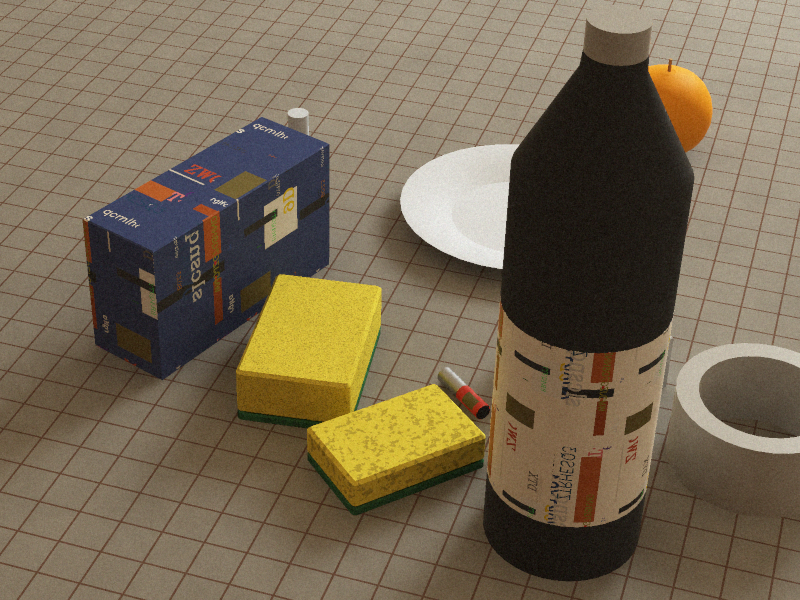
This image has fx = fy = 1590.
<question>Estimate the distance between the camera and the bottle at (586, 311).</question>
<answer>About 76.0 cm.</answer>
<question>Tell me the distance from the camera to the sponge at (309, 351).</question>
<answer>About 96.4 cm.</answer>
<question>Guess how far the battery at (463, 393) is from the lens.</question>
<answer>About 98.0 cm.</answer>
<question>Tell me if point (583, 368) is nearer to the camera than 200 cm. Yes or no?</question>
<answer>Yes.</answer>
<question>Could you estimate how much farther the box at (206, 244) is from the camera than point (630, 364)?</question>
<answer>About 19.8 cm.</answer>
